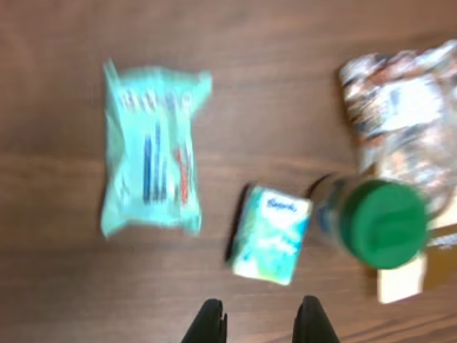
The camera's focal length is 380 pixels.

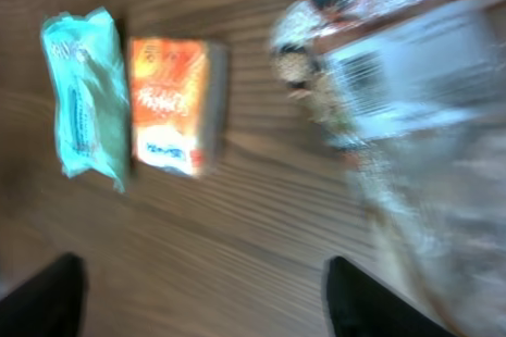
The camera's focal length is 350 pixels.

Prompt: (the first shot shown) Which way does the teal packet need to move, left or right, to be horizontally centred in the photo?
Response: right

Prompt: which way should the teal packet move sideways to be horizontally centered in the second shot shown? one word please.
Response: right

